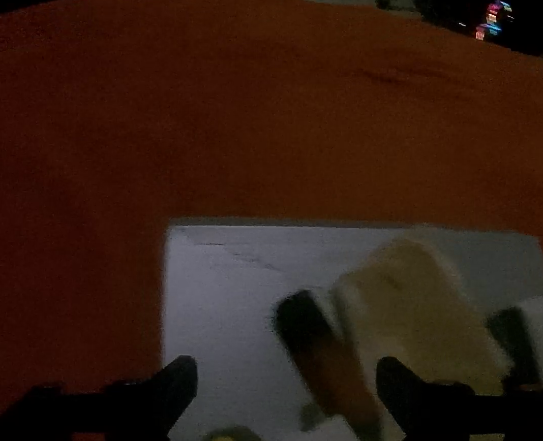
- which one closer to camera, the surface at <261, 26> or the surface at <299, 308>?
- the surface at <299, 308>
- Do you think the surface at <73, 339> or the surface at <428, 159> is closer to the camera?
- the surface at <73, 339>
- Work out how far the surface at <478, 187> is from the camera's viewpoint.
- about 364 mm
- If you stretched a string from the surface at <73, 339> straight to the surface at <478, 187>, how long would it be?
- about 402 mm
